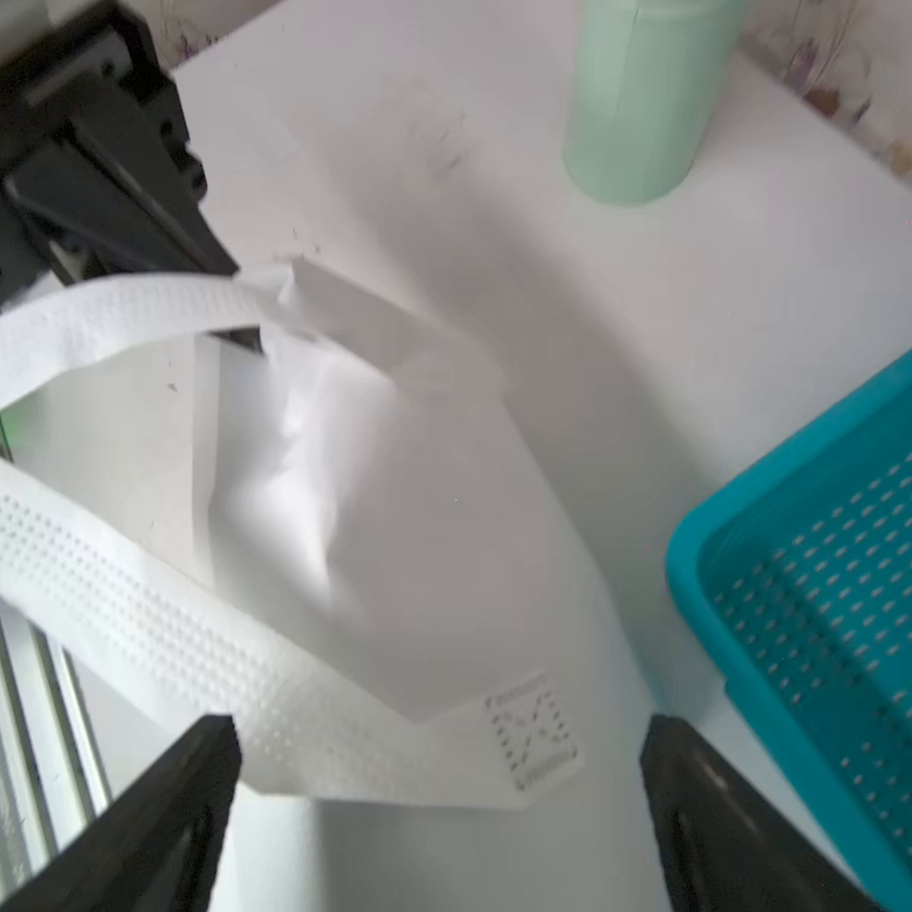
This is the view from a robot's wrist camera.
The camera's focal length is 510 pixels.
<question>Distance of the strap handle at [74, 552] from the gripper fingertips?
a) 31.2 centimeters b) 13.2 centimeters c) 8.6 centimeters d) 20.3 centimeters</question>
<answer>c</answer>
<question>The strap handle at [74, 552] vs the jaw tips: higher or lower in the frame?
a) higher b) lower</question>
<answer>a</answer>
